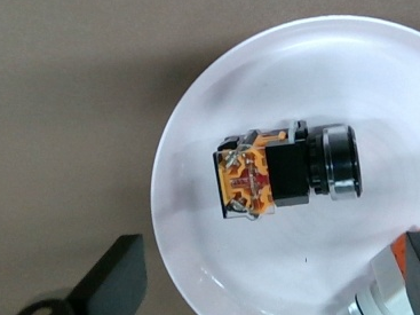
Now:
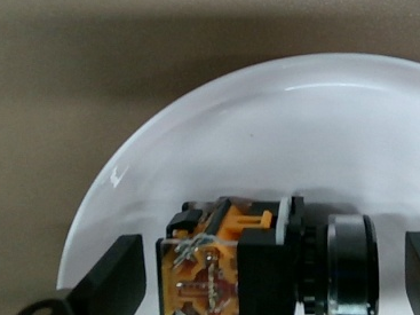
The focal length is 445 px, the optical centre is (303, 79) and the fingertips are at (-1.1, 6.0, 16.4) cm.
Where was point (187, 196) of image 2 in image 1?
[225, 134]
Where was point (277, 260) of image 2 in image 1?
[291, 155]
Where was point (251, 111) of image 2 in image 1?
[263, 67]
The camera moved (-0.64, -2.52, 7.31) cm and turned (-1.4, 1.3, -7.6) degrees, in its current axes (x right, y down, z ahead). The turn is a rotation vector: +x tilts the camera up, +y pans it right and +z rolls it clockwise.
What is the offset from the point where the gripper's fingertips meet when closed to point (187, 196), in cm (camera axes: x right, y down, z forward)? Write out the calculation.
In image 1: (225, 134)
Lens distortion: small
With the camera's turn undone = (225, 134) rotated by (1.4, -1.3, 7.6) degrees = (209, 112)
Disparity in y = 112 - 196 = -84 px
Pixels from centre = 112 - 79 = 33 px
Depth = (focal length * move down - pixels from centre * move ahead) / disparity = (445 * (-2.52) - 33 * 7.31) / (-84) = (-1121.4 - 241.23) / (-84) = -1362.63 / (-84) = 16.2 cm
Right of the camera = (x - centre x) * depth / focal length = (187 - 303) * 16.2 / 445 = -4.2 cm
Down from the camera = (y - centre y) * depth / focal length = (196 - 79) * 16.2 / 445 = 4.3 cm
From the fingertips = (right, down, depth) - fingertips = (-4.2, 4.3, 16.2) - (-1.1, 6.0, 16.4) = (-3.1, -1.7, -0.2) cm
Between the fingers? maybe
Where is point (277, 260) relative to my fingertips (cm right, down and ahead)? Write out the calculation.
In image 1: (291, 155)
Lens distortion: small
With the camera's turn undone = (291, 155) rotated by (1.4, -1.3, 7.6) degrees = (272, 141)
Disparity in y = 141 - 260 = -119 px
Pixels from centre = 141 - 79 = 62 px
Depth = (focal length * move down - pixels from centre * move ahead) / disparity = (445 * (-2.52) - 62 * 7.31) / (-119) = (-1121.4 - 453.22) / (-119) = -1574.62 / (-119) = 13.2 cm
Right of the camera = (x - centre x) * depth / focal length = (277 - 303) * 13.2 / 445 = -0.8 cm
Down from the camera = (y - centre y) * depth / focal length = (260 - 79) * 13.2 / 445 = 5.4 cm
From the fingertips = (right, down, depth) - fingertips = (-0.8, 5.4, 13.2) - (-1.1, 6.0, 16.4) = (0.3, -0.6, -3.2) cm
Between the fingers? maybe
